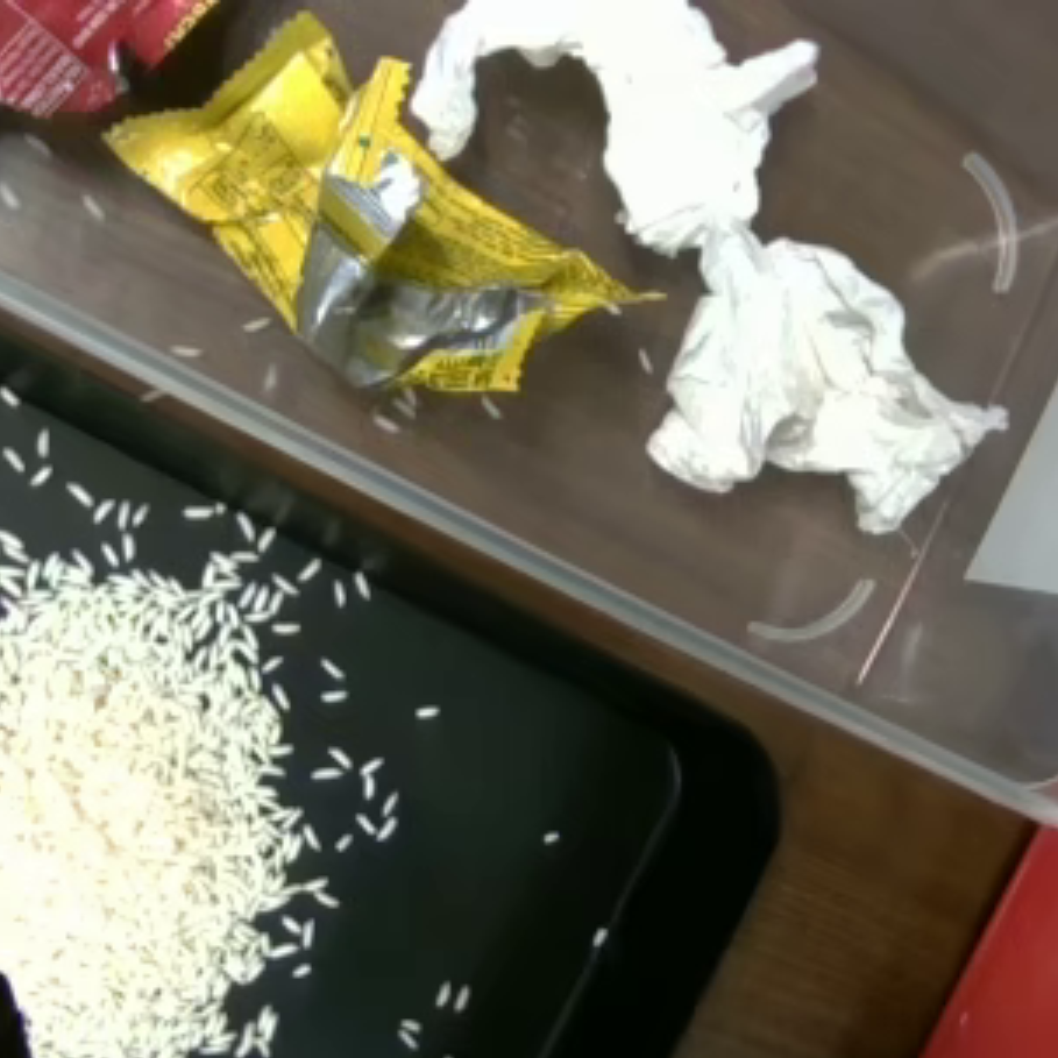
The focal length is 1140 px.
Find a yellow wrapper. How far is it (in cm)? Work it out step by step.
Location: (424, 291)
Edges: (229, 81), (522, 366)
Size in pixels = √((522 - 229)² + (366 - 81)²) = 409 px
Actual size ≈ 8.8 cm
Distance = focal length · actual size / size in pixels = 1140 · 8.8 / 409 = 24.5 cm
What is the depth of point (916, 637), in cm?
30.9
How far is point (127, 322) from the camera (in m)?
0.251
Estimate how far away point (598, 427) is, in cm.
28.5
